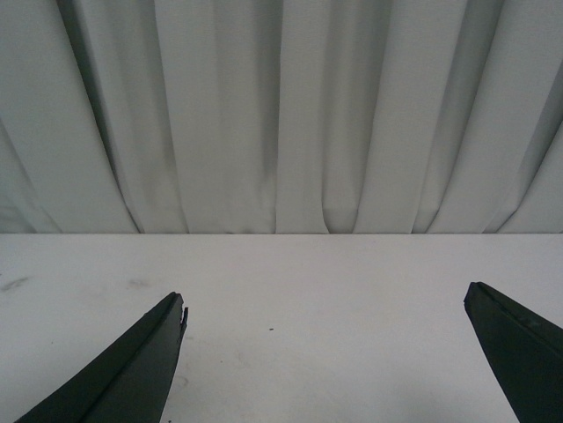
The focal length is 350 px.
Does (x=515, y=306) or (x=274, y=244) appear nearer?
(x=515, y=306)

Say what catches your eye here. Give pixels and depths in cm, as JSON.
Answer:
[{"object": "white table", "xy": [317, 282], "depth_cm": 49.4}]

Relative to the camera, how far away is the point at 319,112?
0.44m

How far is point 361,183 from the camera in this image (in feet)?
1.72

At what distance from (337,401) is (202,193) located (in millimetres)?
328

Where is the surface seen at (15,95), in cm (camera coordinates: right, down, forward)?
(-33.3, -15.0, 43.3)

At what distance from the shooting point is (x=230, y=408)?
0.34 m

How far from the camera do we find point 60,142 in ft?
1.55

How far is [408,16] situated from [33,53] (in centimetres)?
42.9

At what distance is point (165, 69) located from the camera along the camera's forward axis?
1.337 feet

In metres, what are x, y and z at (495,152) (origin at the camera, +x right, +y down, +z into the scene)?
(0.292, -0.087, 0.475)

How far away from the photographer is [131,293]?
473 millimetres

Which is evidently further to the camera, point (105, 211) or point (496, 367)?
point (105, 211)

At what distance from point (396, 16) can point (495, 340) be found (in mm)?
391

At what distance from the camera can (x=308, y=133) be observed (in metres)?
0.45

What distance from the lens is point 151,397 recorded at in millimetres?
83

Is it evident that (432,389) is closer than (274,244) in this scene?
Yes

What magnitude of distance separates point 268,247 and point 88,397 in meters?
0.50
